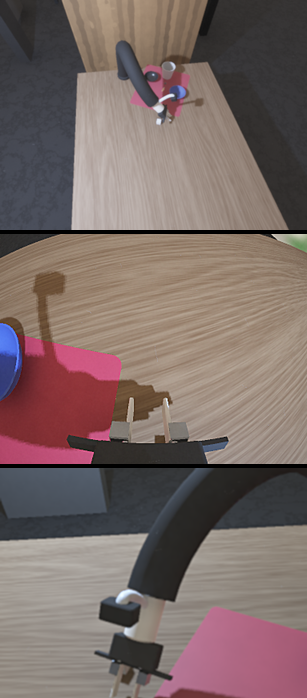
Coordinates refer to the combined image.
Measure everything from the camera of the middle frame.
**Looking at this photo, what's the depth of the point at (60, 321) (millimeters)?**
Roughly 182 mm from the viewpoint.

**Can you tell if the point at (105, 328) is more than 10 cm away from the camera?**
Yes.

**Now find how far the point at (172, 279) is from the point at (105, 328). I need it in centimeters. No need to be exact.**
They're about 13 cm apart.

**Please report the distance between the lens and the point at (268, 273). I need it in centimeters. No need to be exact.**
31 cm.

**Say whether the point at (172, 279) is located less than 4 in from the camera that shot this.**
No.

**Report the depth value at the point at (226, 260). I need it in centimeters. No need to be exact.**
I'd estimate 29 cm.

